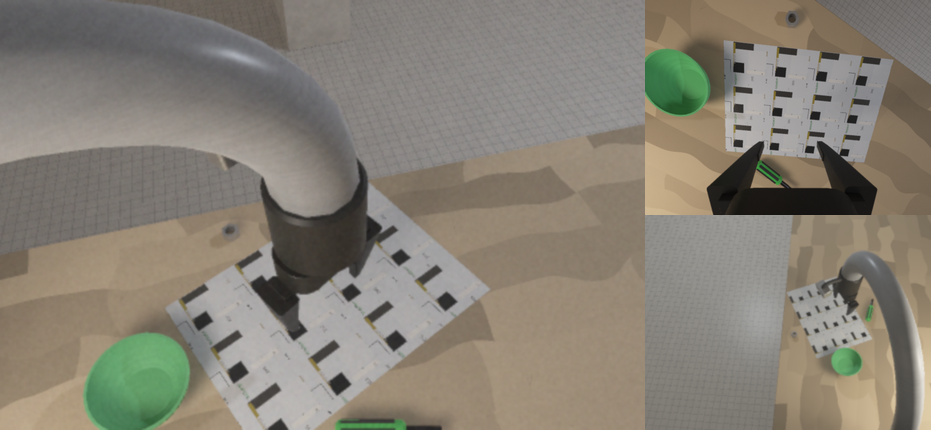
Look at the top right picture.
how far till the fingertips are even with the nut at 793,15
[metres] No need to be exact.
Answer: About 0.07 m.
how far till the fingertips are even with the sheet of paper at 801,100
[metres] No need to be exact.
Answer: About 0.07 m.
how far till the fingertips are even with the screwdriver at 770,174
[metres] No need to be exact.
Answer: About 0.05 m.
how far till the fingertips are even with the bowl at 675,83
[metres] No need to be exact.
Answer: About 0.06 m.
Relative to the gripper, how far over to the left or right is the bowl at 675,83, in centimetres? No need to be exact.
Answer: Left by 20 cm.
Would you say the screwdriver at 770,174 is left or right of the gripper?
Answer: Left.
